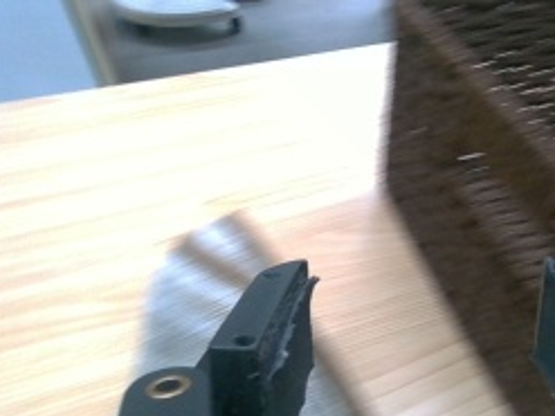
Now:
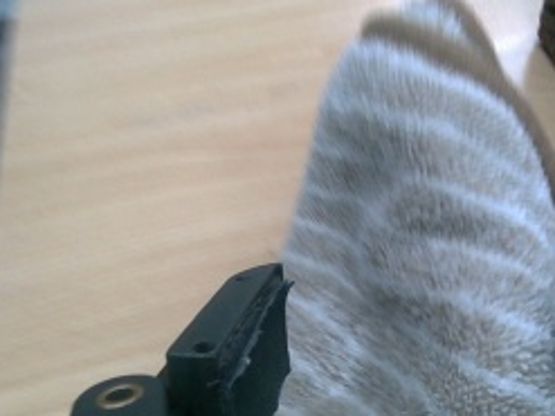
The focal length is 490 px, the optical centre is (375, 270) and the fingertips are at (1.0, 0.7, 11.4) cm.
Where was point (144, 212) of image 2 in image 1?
[30, 360]
